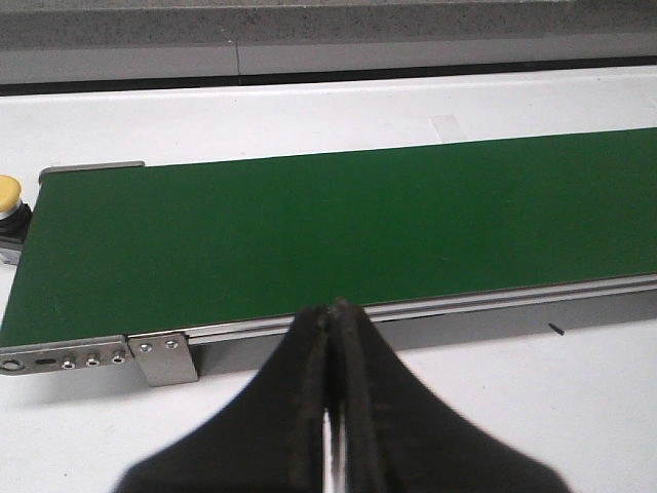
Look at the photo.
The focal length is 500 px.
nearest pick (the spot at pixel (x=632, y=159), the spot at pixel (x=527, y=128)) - The spot at pixel (x=632, y=159)
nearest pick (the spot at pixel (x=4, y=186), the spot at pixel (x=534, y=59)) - The spot at pixel (x=4, y=186)
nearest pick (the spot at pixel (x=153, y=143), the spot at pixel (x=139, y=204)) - The spot at pixel (x=139, y=204)
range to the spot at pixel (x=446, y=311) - 351 millimetres
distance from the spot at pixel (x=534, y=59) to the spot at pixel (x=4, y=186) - 585 millimetres
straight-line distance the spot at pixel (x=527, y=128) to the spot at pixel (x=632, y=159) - 150 millimetres
